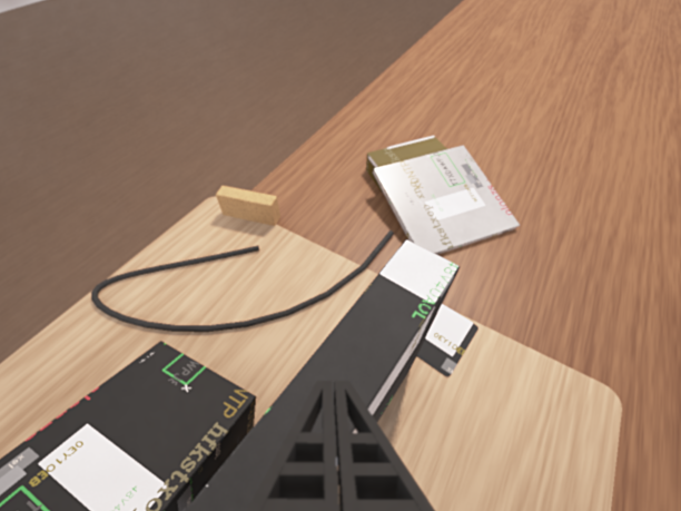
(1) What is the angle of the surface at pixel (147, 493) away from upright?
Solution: About 67°.
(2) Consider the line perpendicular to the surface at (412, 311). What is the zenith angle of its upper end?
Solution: About 0°.
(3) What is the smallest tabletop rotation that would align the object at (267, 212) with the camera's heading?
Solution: About 75°.
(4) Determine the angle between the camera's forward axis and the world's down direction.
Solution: About 38°.
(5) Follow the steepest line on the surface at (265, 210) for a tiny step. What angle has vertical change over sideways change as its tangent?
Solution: About 89°.
